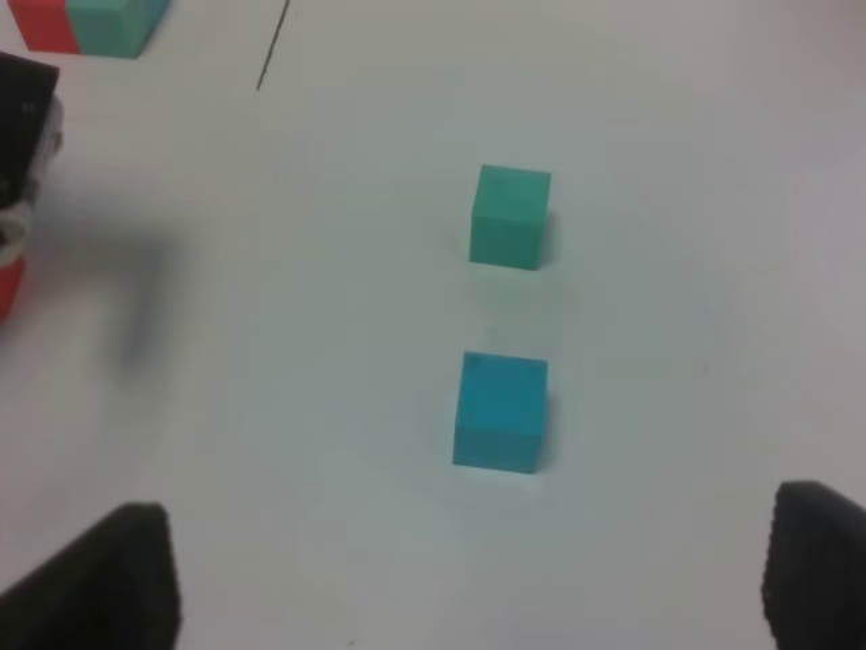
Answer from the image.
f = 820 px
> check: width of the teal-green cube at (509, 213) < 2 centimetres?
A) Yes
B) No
B) No
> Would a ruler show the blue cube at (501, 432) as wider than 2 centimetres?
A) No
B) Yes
B) Yes
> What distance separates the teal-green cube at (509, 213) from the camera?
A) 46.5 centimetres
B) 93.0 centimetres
A) 46.5 centimetres
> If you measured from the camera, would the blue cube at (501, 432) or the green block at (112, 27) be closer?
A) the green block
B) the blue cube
B) the blue cube
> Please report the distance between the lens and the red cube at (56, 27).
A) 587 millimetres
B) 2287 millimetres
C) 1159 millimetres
A) 587 millimetres
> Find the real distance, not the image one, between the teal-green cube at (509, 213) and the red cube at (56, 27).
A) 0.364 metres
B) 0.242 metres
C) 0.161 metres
A) 0.364 metres
